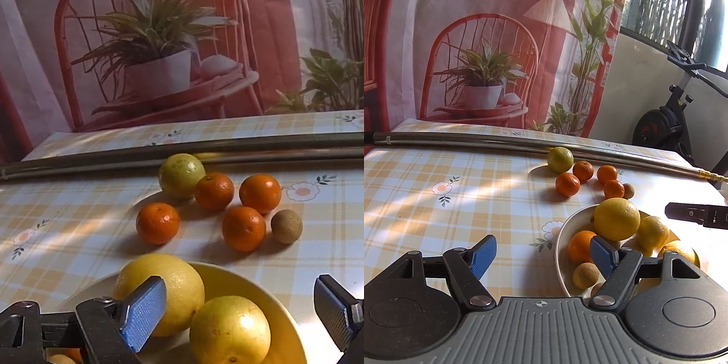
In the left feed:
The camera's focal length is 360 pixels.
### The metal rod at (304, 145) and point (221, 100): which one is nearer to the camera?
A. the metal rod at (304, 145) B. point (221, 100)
A

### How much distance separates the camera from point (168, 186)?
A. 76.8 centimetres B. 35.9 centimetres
B

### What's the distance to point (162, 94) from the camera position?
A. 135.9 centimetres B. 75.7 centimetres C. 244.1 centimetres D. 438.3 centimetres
B

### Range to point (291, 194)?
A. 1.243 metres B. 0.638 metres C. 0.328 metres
C

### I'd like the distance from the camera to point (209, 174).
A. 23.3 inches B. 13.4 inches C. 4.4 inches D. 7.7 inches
B

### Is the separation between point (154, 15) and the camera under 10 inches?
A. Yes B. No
B

